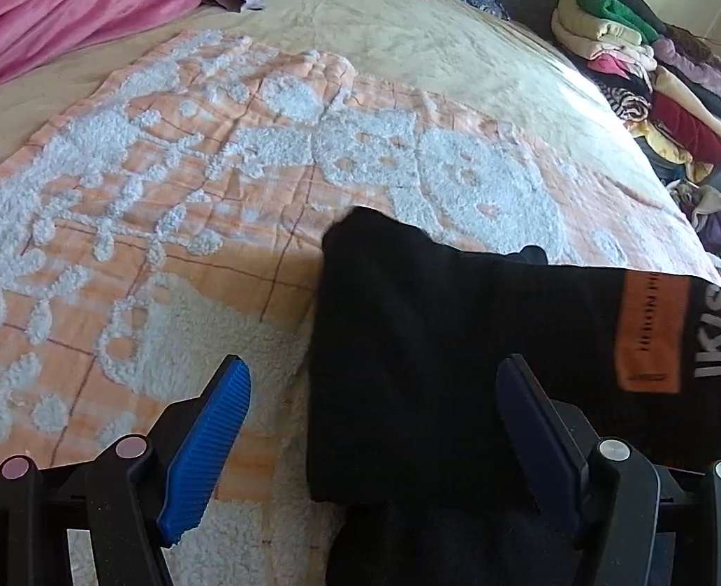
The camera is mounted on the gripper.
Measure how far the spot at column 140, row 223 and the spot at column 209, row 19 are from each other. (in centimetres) 43.6 cm.
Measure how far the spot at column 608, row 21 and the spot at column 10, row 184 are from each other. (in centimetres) 186.2 cm.
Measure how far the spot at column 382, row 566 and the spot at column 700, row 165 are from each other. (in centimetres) 202.7 cm.
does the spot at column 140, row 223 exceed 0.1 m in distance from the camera Yes.
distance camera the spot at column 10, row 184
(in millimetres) 220 mm.
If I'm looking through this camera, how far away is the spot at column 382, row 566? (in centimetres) 16.3 cm.
